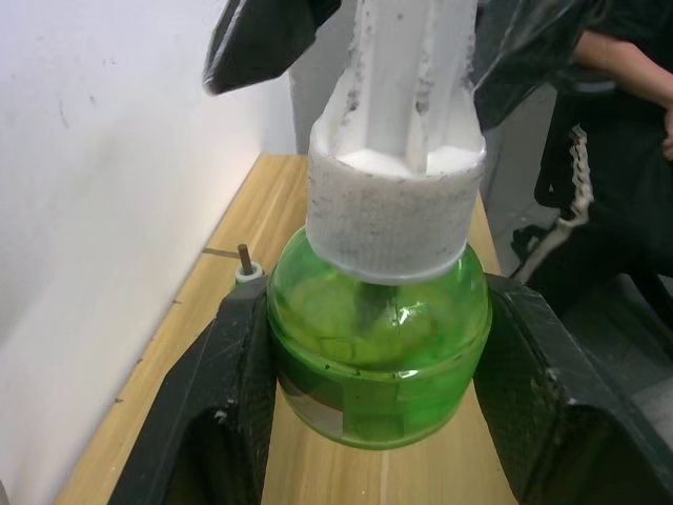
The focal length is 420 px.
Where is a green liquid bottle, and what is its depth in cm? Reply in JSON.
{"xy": [376, 362], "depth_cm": 6.6}
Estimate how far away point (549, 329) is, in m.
0.067
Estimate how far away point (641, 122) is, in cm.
82.1
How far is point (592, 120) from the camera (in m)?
0.843
